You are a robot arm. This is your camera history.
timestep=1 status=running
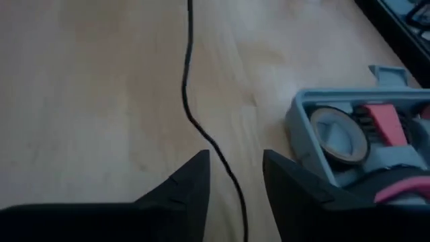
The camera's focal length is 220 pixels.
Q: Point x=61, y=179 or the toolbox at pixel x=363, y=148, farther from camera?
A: The toolbox at pixel x=363, y=148
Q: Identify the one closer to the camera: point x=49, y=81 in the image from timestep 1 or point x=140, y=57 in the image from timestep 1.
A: Point x=49, y=81 in the image from timestep 1
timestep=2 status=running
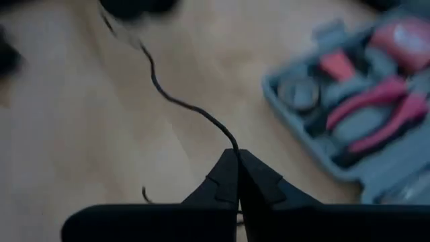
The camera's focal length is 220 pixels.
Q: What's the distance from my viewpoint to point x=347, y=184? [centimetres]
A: 18.8 cm
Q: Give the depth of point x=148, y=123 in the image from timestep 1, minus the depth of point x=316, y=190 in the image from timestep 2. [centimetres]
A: -6.0 cm
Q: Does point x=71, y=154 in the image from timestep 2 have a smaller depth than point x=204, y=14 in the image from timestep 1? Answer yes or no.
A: No
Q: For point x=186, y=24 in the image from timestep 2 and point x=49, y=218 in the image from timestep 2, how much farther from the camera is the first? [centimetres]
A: 11.3 cm
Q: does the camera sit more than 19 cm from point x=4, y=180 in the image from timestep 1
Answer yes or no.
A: No
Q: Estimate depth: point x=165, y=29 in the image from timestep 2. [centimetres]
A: 31.7 cm
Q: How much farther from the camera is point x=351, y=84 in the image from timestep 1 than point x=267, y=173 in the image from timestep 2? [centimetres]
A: 12.5 cm
